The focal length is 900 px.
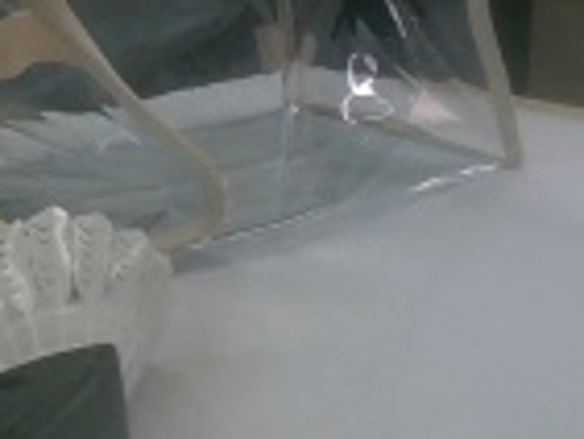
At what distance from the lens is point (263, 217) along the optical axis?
412mm

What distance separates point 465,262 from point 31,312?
0.167m

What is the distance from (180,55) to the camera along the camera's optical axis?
0.360 metres

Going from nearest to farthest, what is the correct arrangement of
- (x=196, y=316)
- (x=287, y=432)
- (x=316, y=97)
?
1. (x=287, y=432)
2. (x=196, y=316)
3. (x=316, y=97)

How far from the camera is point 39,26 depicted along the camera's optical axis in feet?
1.003

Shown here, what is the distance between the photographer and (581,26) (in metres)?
1.773

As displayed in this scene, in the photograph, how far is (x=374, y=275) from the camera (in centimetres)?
35.8

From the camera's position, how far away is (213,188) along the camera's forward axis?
1.227 ft

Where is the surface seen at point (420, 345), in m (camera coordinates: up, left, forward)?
(-0.042, -0.043, 0.300)

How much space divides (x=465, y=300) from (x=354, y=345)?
0.165 ft

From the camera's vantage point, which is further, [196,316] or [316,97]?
[316,97]

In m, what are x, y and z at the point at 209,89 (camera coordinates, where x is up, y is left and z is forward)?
(0.050, 0.030, 0.376)

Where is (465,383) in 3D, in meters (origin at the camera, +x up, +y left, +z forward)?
(-0.051, -0.054, 0.273)

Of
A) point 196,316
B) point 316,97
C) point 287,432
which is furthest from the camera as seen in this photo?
point 316,97

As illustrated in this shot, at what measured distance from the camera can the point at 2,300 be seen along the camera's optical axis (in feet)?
0.904

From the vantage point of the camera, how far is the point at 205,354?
1.018ft

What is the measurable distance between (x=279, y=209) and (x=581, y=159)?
0.566 feet

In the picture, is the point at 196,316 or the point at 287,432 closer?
the point at 287,432

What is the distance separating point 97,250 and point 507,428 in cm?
12.8

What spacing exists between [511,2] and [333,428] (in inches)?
50.95

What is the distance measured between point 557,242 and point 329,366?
0.133 metres

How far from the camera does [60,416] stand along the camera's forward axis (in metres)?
0.073
